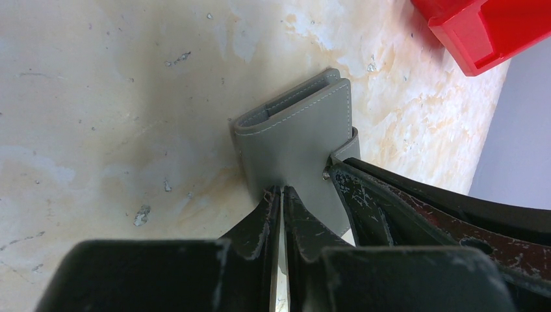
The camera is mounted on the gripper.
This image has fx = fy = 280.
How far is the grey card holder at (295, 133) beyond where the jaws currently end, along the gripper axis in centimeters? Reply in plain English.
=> 1.8 cm.
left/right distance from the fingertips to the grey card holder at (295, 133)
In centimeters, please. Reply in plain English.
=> Roughly 0.8 cm to the right for the grey card holder at (295, 133).
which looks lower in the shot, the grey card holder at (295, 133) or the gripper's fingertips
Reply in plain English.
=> In the shot, the gripper's fingertips appear lower than the grey card holder at (295, 133).
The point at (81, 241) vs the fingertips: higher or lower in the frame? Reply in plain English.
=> In the frame, the point at (81, 241) appears lower than the fingertips.
